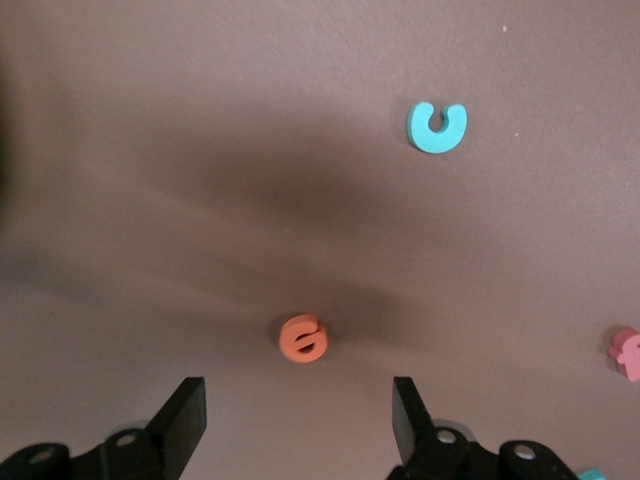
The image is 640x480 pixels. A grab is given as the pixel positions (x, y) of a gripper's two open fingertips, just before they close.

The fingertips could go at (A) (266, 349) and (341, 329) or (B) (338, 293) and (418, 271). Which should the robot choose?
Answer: A

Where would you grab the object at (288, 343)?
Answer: [[259, 336], [344, 338]]

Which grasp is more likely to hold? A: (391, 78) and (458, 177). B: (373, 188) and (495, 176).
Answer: A

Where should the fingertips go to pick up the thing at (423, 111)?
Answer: [[383, 125], [485, 131]]

